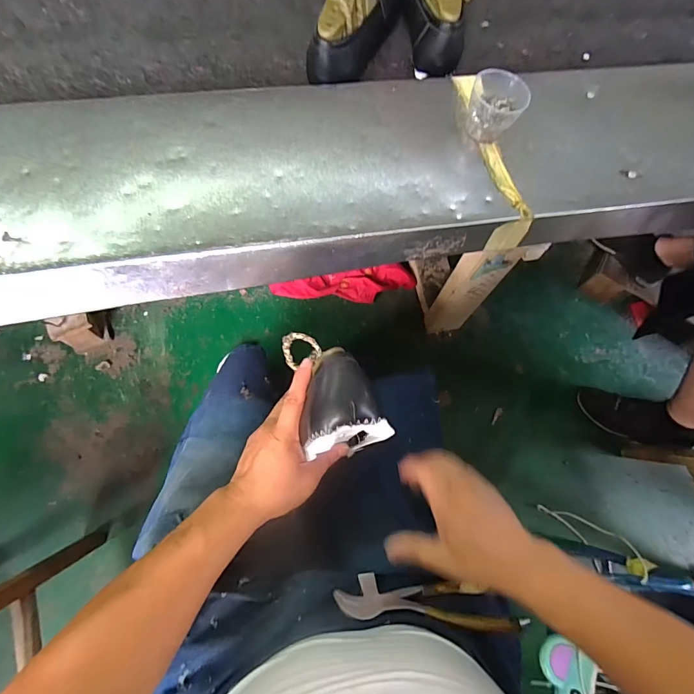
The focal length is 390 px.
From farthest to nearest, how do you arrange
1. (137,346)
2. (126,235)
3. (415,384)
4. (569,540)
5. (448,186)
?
(137,346) → (569,540) → (415,384) → (448,186) → (126,235)

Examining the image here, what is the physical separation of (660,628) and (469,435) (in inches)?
29.88

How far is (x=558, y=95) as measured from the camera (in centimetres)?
50.2

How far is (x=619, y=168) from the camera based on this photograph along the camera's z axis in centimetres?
47.3

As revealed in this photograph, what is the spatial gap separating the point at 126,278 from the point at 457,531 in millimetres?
397

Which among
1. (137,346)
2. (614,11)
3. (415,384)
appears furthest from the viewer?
(137,346)

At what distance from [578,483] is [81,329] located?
1.331 m

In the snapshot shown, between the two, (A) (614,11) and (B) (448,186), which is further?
(A) (614,11)

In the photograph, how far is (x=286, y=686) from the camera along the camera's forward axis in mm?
302

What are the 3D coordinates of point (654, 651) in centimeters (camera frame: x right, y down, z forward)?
(22.8, 22.6, 28.7)

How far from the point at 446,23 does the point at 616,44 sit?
330mm

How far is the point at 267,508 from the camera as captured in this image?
36.8 centimetres

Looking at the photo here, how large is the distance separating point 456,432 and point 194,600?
0.831m

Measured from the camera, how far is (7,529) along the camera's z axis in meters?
0.913

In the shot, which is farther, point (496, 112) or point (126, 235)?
point (496, 112)

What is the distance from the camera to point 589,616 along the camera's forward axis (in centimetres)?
30.6

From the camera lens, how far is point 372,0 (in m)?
0.513

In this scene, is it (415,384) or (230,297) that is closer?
(415,384)

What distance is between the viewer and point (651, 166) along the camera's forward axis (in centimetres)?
47.6

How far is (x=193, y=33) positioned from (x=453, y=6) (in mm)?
359

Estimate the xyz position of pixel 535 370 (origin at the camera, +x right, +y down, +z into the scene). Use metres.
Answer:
(0.531, 0.066, 1.097)

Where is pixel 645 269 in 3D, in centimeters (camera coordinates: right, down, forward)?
(81.8, -21.4, 106.6)

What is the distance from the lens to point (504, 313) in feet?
3.733
